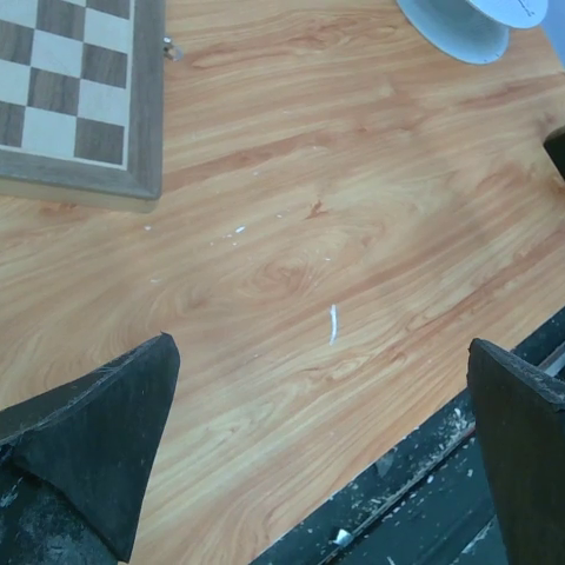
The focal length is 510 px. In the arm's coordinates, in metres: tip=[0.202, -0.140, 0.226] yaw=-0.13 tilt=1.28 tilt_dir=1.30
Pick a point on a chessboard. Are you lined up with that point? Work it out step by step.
Chessboard: pixel (22, 112)
Going straight down, the gripper lands at: (170, 415)
Gap right in the picture ≈ -0.120 m
Gap up in the picture ≈ 0.177 m
Picture right, in the arm's axes = (cos(yaw), sin(yaw)) = (cos(-0.13), sin(-0.13)) = (0.992, -0.130)
Picture up, in the arm's axes = (-sin(yaw), cos(yaw)) = (0.130, 0.992)
Move = gap right * picture right + gap up * picture up = -0.120 * (0.992, -0.130) + 0.177 * (0.130, 0.992) = (-0.096, 0.191) m
Target = tip + move = (0.202, -0.140) + (-0.096, 0.191) = (0.106, 0.051) m
Length of the move = sqrt((-0.096)^2 + 0.191^2) = 0.214 m
Lined up (within 0.02 m)? 0.214 >= 0.02, so no
